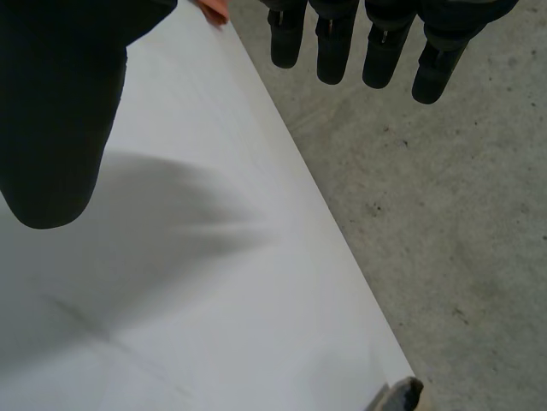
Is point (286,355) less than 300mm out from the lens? Yes
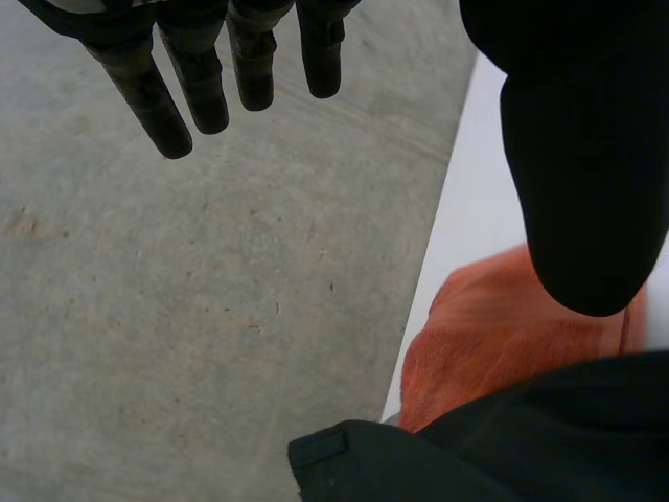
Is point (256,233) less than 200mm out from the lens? No
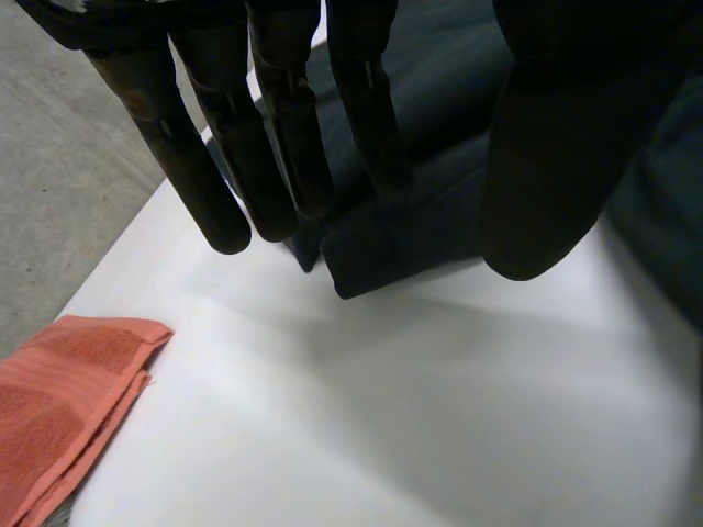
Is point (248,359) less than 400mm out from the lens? Yes
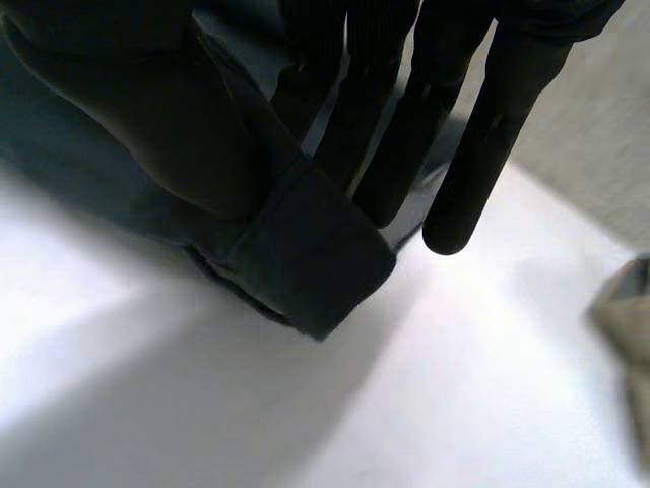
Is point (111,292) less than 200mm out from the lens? Yes
